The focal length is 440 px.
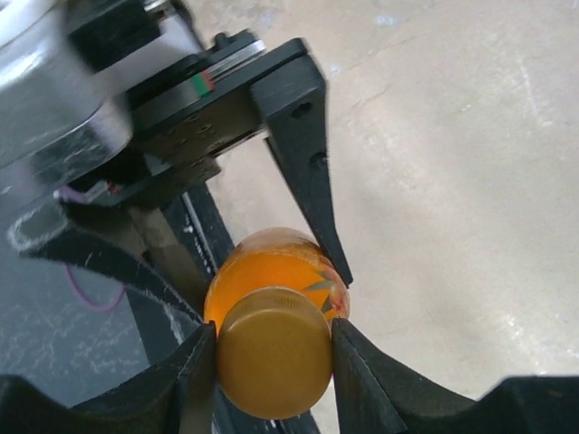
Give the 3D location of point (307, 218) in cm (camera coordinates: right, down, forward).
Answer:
(0.8, 0.0, 18.9)

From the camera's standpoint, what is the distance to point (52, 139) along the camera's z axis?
7.9 cm

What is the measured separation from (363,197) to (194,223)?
19.0cm

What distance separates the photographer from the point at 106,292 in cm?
51.1

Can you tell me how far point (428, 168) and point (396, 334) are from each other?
0.152 metres

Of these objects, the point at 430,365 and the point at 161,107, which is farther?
the point at 430,365

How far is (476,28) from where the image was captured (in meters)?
0.401

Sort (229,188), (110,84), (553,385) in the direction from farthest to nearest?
(229,188)
(110,84)
(553,385)

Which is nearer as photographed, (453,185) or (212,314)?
(212,314)

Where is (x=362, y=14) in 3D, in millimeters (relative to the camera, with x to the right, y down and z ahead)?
(74, -206, 448)

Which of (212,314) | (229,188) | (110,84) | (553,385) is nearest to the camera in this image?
(553,385)

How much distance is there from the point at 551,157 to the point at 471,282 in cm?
12.1

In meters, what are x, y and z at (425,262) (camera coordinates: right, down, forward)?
(0.119, 0.040, 0.387)

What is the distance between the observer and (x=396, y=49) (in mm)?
428

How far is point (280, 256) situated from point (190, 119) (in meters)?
0.070

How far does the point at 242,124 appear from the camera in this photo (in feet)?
0.539

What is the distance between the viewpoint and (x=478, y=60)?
1.299 ft

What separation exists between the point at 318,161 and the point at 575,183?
0.285 meters

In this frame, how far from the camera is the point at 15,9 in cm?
7.4

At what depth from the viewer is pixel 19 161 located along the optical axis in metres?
0.079

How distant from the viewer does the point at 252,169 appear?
0.471m

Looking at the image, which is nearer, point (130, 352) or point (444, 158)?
point (444, 158)

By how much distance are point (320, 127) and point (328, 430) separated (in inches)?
4.30
